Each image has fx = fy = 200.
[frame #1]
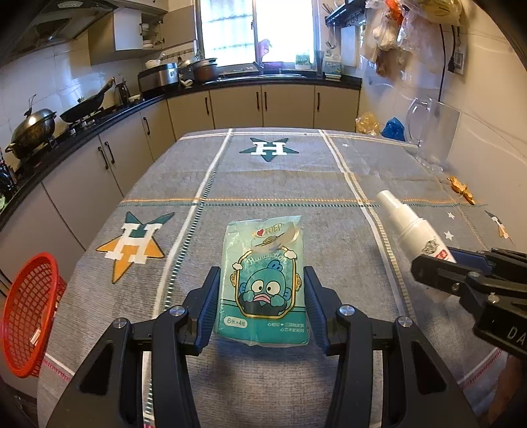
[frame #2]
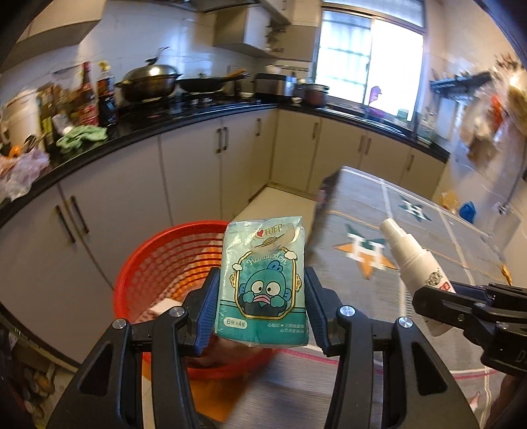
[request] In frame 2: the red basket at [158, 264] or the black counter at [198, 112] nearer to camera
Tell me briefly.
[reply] Looks like the red basket.
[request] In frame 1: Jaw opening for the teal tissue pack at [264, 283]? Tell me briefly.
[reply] roughly 4.6 cm
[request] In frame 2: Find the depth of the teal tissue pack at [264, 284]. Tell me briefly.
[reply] That's 10.7 cm.
